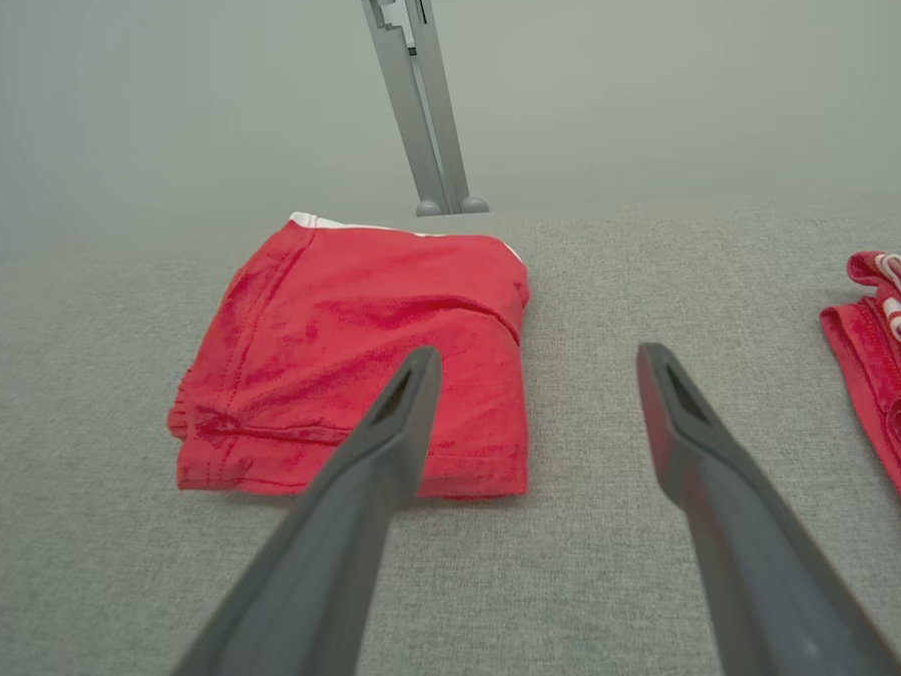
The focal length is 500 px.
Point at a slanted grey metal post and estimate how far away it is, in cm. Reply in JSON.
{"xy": [412, 66], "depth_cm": 62.3}
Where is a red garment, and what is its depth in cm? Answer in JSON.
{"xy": [349, 294], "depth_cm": 24.9}
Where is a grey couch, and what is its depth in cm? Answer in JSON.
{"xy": [62, 565], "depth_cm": 21.0}
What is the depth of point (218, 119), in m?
0.685
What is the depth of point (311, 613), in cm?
5.8
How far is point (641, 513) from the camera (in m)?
0.196
